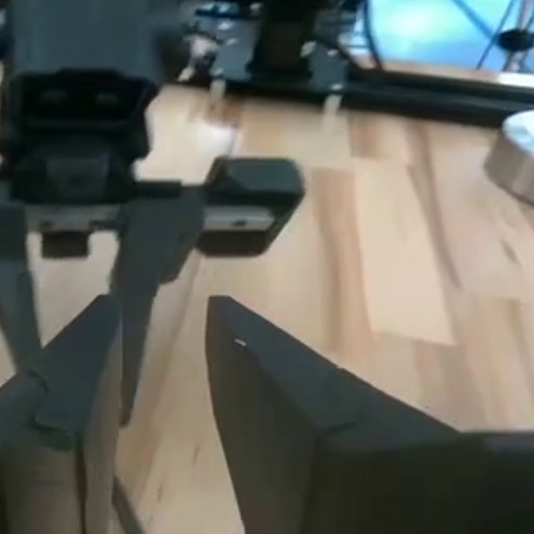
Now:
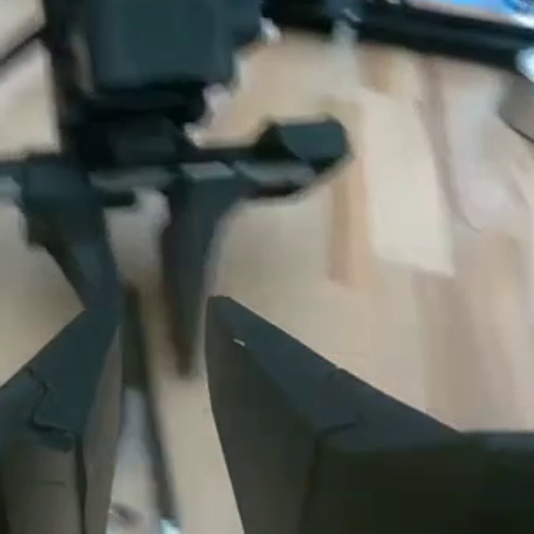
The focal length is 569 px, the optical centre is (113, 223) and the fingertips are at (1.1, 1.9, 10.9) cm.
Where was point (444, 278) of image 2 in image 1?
[445, 346]
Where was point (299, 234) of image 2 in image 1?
[291, 307]
